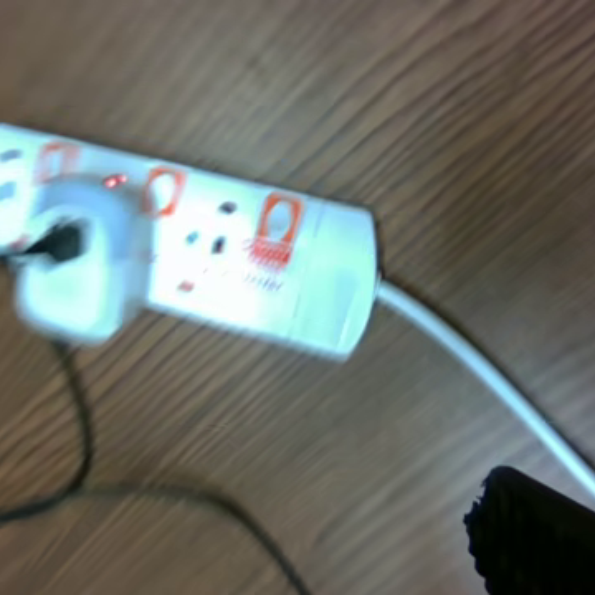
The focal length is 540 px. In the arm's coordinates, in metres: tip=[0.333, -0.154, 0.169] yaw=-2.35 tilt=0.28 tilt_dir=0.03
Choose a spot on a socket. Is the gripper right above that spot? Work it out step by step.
Socket: pixel (261, 248)
Going straight down, the gripper lands at: (294, 297)
Offset right in the picture ≈ -0.015 m
Offset up in the picture ≈ 0.021 m
Picture right, in the arm's axes = (cos(yaw), sin(yaw)) = (cos(-2.35), sin(-2.35)) = (-0.703, -0.711)
Picture up, in the arm's axes = (-sin(yaw), cos(yaw)) = (0.711, -0.703)
Move = offset right × picture right + offset up × picture up = -0.015 × (-0.703, -0.711) + 0.021 × (0.711, -0.703) = (0.025, -0.004) m
Target = tip + move = (0.333, -0.154) + (0.025, -0.004) = (0.358, -0.158) m
Length of the move = √(0.025² + (-0.004)²) = 0.025 m
Lined up (within 0.02 m)? 0.025 ≥ 0.02, so no
